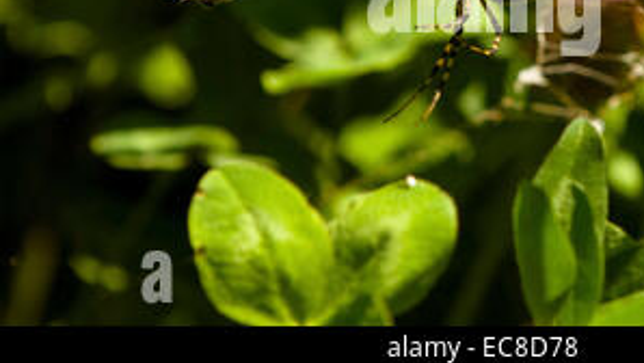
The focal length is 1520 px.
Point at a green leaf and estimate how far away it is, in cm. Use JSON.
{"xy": [260, 247], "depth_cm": 21.8}
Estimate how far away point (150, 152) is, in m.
0.267
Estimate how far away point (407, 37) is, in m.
0.255
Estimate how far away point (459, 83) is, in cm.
27.0
